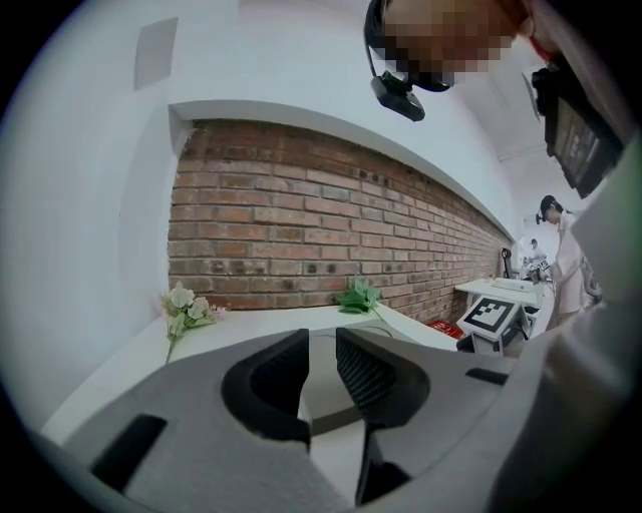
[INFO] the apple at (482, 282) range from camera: apple not visible
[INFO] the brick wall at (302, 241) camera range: 53.2 centimetres
